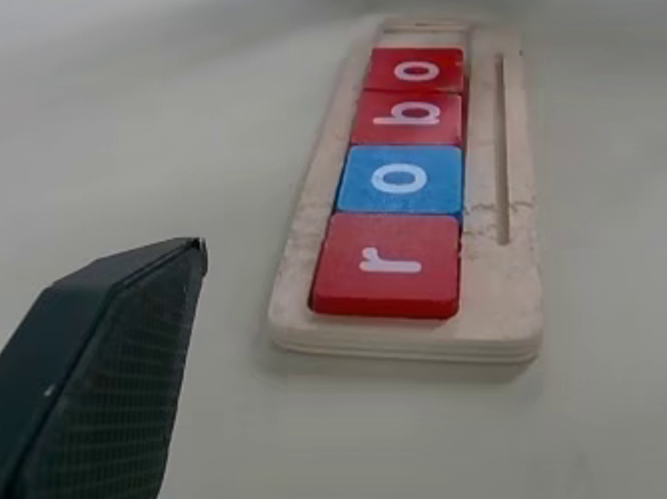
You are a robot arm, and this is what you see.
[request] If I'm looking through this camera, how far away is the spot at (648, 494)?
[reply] Looks like 5.6 in.
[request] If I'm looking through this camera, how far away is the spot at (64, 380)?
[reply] Looks like 2.6 in.
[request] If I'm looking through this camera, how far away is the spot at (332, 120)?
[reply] Looks like 9.5 in.
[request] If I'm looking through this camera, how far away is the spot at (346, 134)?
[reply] Looks like 9.2 in.
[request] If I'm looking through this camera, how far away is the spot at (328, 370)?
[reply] Looks like 6.8 in.
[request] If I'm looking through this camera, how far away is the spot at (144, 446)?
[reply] Looks like 3.2 in.
